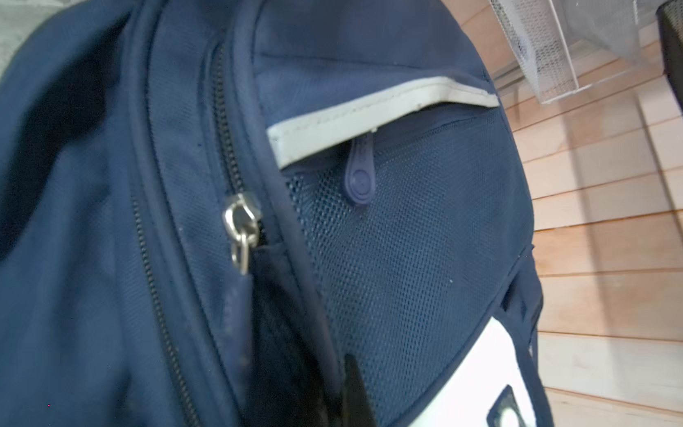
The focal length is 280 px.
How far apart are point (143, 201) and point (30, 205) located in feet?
0.151

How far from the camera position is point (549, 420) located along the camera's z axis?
17.2 cm

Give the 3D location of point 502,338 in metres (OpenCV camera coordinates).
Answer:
(0.091, 0.067, 0.161)

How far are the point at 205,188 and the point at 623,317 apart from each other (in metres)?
0.485

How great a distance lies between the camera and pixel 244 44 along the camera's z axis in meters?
0.070

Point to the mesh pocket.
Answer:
[403,249]

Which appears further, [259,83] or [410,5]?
[410,5]

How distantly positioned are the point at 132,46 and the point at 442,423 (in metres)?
0.164

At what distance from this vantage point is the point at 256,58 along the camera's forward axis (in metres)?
0.072

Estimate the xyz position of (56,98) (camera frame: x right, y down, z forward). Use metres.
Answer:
(-0.085, -0.032, 0.078)

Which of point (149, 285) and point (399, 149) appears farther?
point (399, 149)

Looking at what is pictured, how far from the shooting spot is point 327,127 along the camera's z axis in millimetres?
79

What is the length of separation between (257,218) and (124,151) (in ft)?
0.132

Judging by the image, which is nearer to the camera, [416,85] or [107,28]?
[107,28]

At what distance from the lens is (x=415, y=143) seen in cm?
13.2

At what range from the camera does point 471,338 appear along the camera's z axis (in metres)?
0.135

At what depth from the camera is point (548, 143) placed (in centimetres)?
47.7

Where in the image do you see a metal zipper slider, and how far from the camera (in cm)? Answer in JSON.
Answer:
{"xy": [239, 224], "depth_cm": 7.0}

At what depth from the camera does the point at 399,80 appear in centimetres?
11.1
